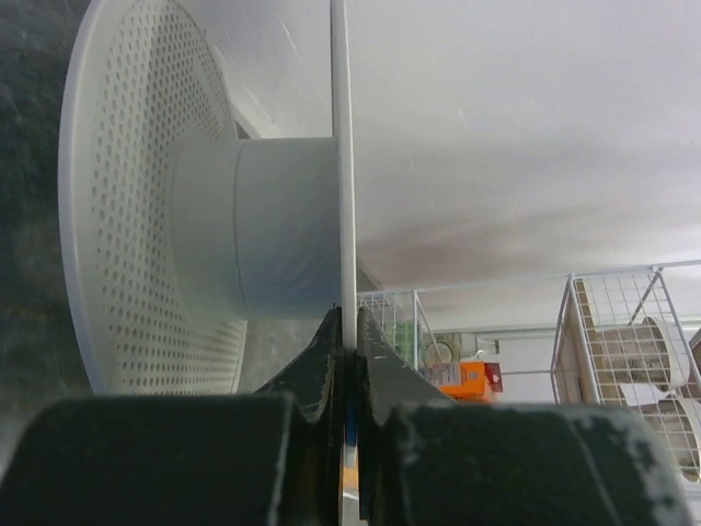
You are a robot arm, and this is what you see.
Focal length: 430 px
Question: Identify the one closer to the camera: the surface at (x=635, y=464) or the surface at (x=538, y=298).
Answer: It's the surface at (x=635, y=464).

Question: Identify the one closer to the camera: the surface at (x=322, y=136) or the surface at (x=549, y=182).
Answer: It's the surface at (x=322, y=136).

Question: Identify the one closer to the camera: the surface at (x=144, y=330) or the surface at (x=369, y=81).
Answer: It's the surface at (x=144, y=330).

Question: what depth is the surface at (x=13, y=388) at
Report lengths in centimeters.
Answer: About 14.4 centimetres from the camera.

